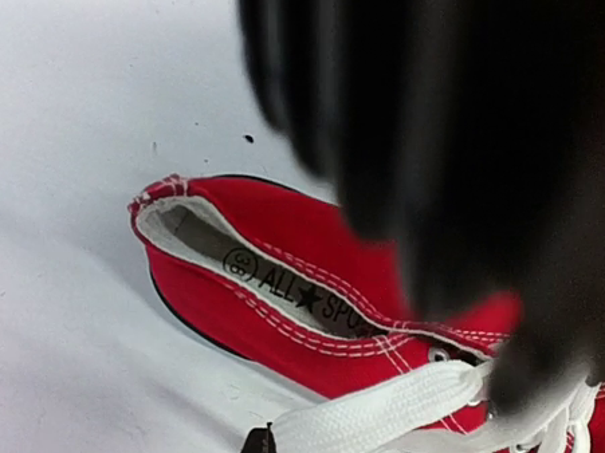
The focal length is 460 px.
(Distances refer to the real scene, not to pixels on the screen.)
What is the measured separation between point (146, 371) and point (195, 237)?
8.2cm

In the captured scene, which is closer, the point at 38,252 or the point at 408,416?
the point at 408,416

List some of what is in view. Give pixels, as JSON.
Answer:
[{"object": "flat white lace", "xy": [376, 422]}]

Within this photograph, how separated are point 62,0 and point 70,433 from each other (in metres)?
0.219

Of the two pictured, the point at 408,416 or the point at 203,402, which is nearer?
the point at 408,416

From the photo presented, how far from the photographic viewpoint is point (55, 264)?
0.176 meters

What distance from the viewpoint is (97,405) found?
6.49 inches

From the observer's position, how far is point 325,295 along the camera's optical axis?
142mm

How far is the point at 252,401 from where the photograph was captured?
6.85 inches

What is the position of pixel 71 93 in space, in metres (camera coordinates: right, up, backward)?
(-0.111, 0.064, -0.195)

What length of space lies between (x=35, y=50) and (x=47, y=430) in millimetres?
186

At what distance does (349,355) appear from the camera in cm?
12.3

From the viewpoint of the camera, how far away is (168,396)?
0.170 metres

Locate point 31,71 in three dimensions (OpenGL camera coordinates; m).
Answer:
(-0.137, 0.078, -0.195)

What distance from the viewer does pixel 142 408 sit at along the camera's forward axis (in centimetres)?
16.7

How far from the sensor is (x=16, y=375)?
0.531 feet

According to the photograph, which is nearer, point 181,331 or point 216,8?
point 181,331

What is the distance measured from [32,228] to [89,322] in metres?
0.050
